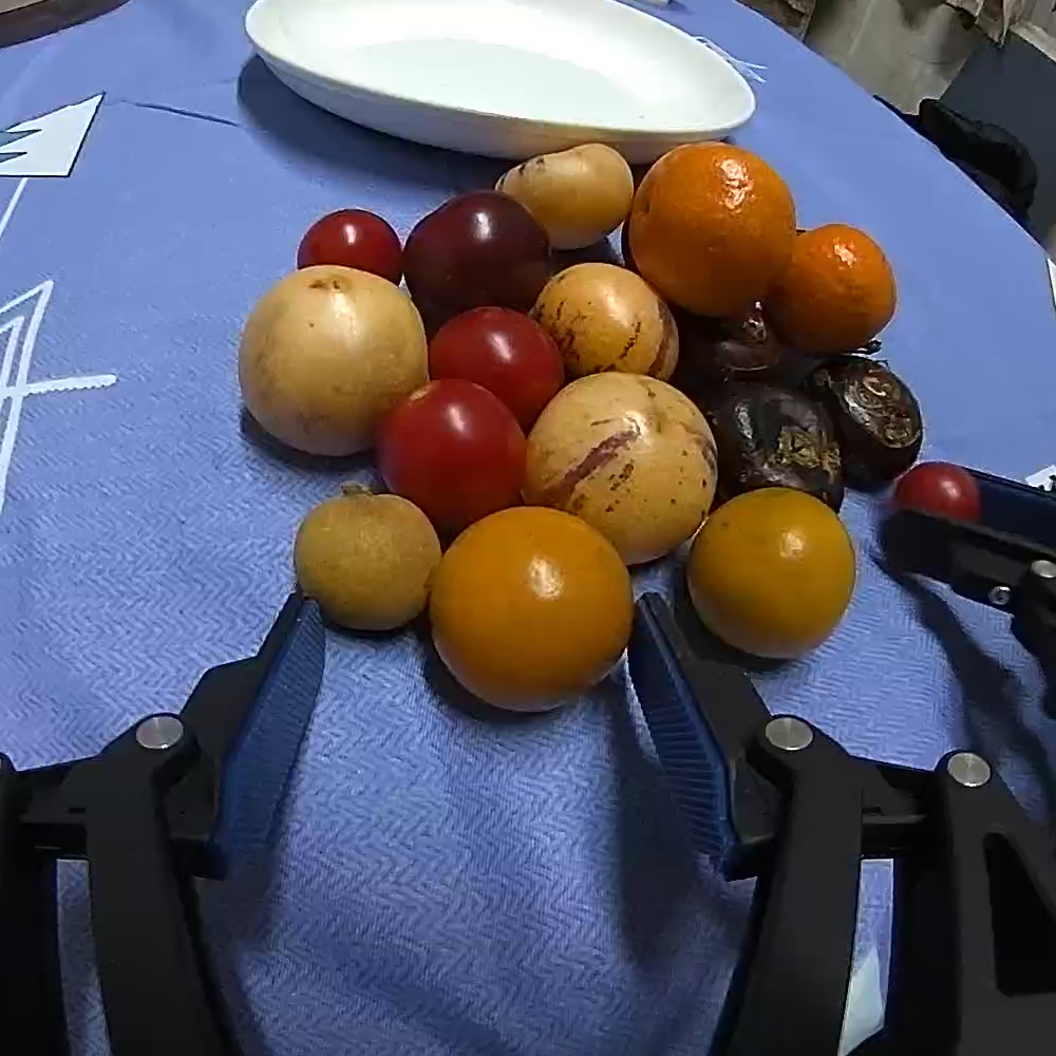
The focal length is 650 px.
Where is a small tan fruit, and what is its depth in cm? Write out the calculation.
Location: (365, 553)
Edge pixels: (349, 627), (380, 496)
Apparent span = sqrt((380 - 349)^2 + (627 - 496)^2) = 135 px
Actual span: about 2.6 cm
Distance from the camera = focal length * actual span / apparent span = 650 * 2.6 / 135 = 12.5 cm
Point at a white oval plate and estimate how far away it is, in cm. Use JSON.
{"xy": [488, 62], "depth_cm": 31.1}
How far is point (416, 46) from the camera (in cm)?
31.2
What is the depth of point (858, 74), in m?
1.364
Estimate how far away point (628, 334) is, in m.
0.154
